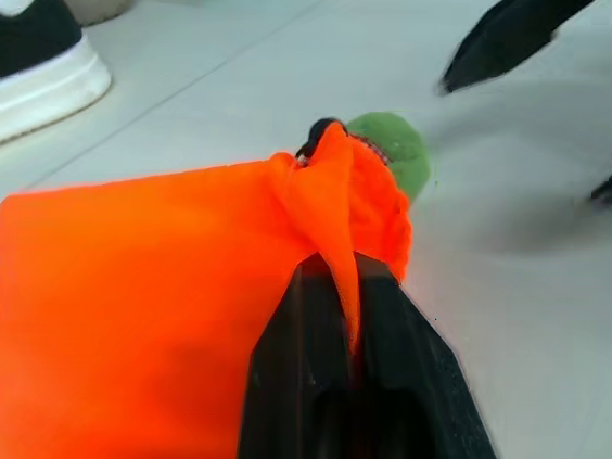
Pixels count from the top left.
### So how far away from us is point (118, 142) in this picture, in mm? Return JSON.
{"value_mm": 276}

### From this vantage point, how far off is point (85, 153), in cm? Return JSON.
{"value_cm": 27.2}

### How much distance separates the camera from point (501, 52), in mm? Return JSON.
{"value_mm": 166}

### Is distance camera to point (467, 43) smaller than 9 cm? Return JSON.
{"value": false}

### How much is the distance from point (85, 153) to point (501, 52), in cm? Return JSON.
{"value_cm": 24.3}

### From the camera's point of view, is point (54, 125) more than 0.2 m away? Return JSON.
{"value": true}

